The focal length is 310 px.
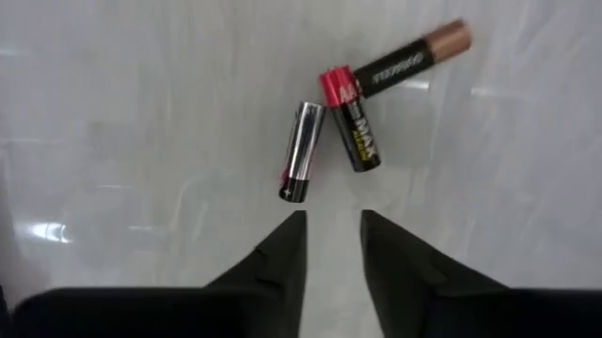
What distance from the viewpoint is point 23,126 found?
152mm

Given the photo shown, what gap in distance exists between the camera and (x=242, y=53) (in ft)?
0.444

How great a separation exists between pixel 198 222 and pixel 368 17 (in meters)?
0.129

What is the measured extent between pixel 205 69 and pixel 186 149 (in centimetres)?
4.0

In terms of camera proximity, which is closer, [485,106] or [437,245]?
[485,106]

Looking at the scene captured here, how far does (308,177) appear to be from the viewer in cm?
14.3

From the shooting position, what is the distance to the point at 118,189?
159mm

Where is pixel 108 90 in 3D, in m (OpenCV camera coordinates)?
(-0.093, -0.039, 0.144)

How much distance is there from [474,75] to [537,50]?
0.087 ft

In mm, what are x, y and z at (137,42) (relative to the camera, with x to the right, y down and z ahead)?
(-75, -59, 136)

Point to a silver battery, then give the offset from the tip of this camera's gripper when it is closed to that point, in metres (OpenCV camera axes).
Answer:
(301, 149), offset (-0.011, -0.029, 0.027)

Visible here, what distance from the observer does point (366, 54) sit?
0.132 meters

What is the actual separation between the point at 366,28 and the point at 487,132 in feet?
0.239

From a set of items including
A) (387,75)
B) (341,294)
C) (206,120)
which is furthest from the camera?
(341,294)

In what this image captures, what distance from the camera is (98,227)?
16.6 cm

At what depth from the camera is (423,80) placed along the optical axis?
134 mm

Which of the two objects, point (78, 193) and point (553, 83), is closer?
point (553, 83)

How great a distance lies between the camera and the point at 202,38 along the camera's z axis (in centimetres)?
13.4
